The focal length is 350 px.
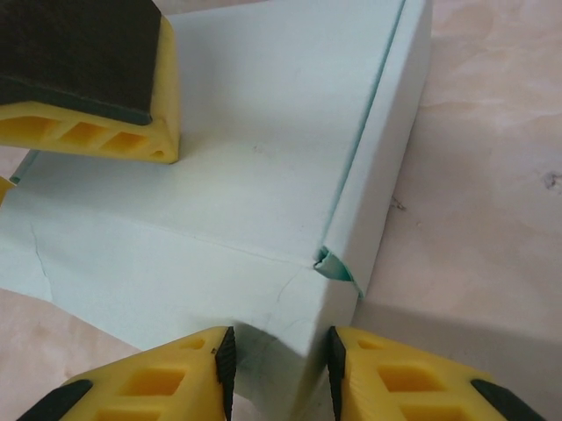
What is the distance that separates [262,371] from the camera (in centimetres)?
8.7

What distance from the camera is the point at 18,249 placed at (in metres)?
0.14

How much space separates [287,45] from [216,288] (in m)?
0.09

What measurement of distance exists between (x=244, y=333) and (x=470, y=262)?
72 millimetres

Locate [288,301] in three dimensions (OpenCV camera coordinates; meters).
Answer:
(0.002, 0.021, 0.085)

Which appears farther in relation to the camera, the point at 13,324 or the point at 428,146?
the point at 13,324

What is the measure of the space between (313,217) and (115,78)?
0.06m

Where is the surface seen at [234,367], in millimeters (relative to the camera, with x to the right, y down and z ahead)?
(-13, 41, 91)

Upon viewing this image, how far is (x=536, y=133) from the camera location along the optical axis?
4.69 inches

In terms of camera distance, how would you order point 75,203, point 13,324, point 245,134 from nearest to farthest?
point 245,134 → point 75,203 → point 13,324

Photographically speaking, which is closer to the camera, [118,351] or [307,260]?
[307,260]

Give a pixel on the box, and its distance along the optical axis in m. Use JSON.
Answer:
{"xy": [263, 158], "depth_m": 0.102}

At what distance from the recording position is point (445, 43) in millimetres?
153

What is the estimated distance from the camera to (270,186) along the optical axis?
0.10 m

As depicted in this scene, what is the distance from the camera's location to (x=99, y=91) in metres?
0.07

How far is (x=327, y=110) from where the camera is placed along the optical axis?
101mm

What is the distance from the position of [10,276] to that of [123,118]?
0.10 metres

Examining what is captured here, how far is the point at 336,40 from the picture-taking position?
0.365ft
